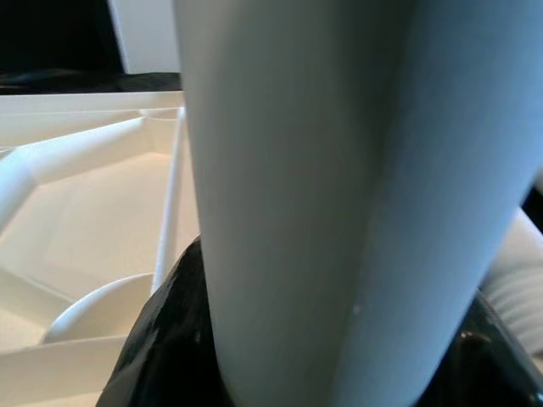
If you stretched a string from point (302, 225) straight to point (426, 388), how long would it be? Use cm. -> 4.1
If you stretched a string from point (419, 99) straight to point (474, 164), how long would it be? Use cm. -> 1.4
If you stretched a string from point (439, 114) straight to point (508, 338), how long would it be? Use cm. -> 4.5
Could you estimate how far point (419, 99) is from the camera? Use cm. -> 4.3
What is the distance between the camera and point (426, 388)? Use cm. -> 6.3
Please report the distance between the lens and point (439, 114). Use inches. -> 1.7
